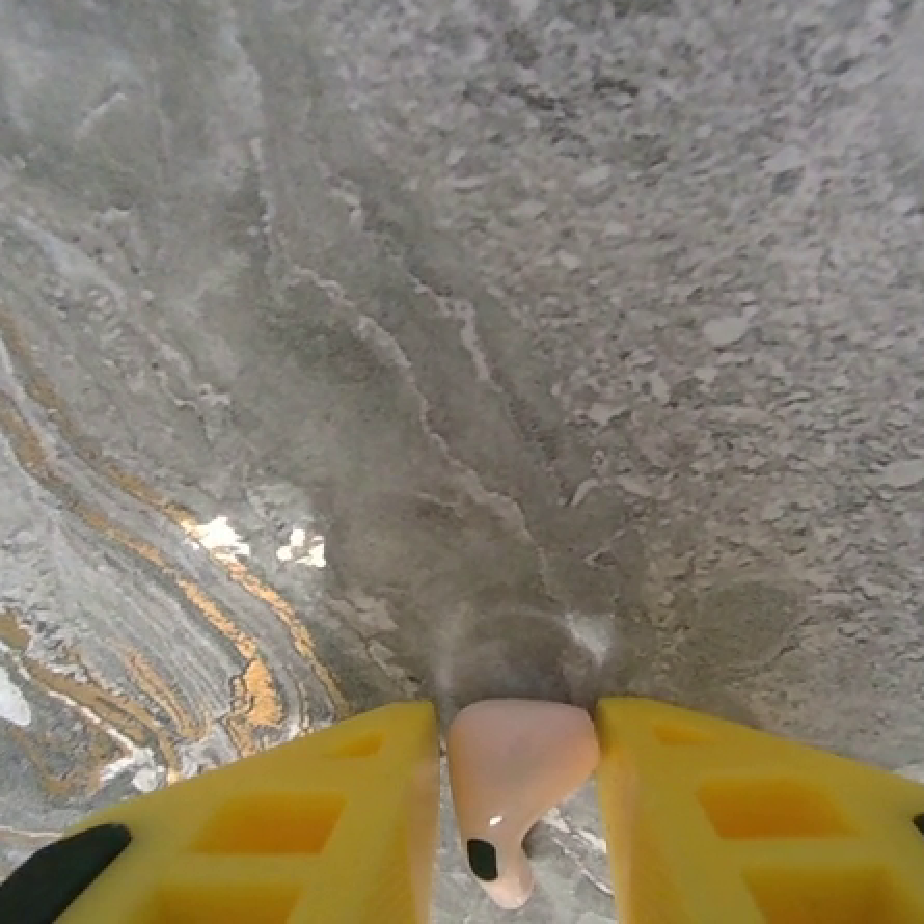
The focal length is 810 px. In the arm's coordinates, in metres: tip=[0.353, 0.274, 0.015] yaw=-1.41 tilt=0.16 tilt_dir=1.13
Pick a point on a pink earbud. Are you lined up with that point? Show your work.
Pink earbud: pixel (511, 758)
Going straight down, the gripper lands at: (518, 733)
Offset right in the image ≈ 0.001 m
Offset up in the image ≈ 0.004 m
Image right, in the arm's axes = (cos(yaw), sin(yaw)) = (cos(-1.41), sin(-1.41)) = (0.160, -0.987)
Image up, in the arm's axes = (-sin(yaw), cos(yaw)) = (0.987, 0.160)
Move = offset right × image right + offset up × image up = 0.001 × (0.160, -0.987) + 0.004 × (0.987, 0.160) = (0.004, 0.000) m
Goal = tip + move = (0.353, 0.274) + (0.004, 0.000) = (0.357, 0.274) m
Distance to move = √(0.004² + 0.000²) = 0.004 m
Lined up (within 0.02 m)? 0.004 < 0.02, so yes
